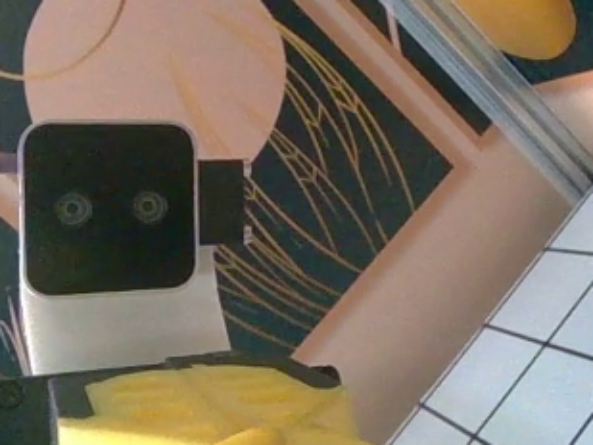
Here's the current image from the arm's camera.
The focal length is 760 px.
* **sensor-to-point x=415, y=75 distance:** 79.6 cm
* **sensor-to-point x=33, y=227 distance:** 17.6 cm
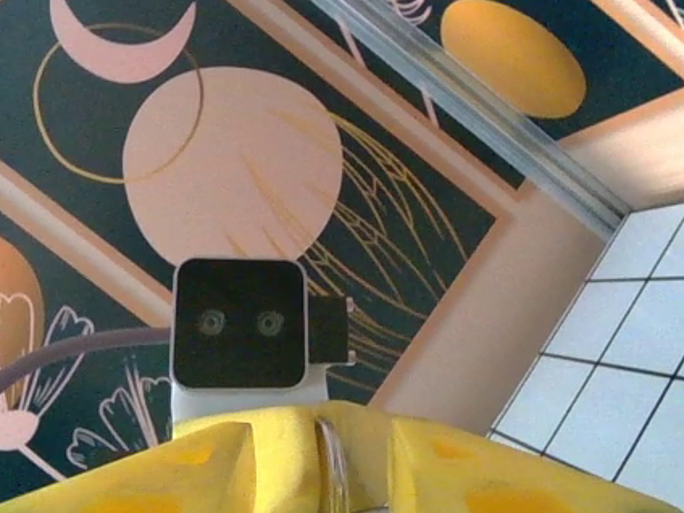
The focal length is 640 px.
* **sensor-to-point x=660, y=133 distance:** 64.3 cm
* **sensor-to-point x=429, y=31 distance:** 73.6 cm
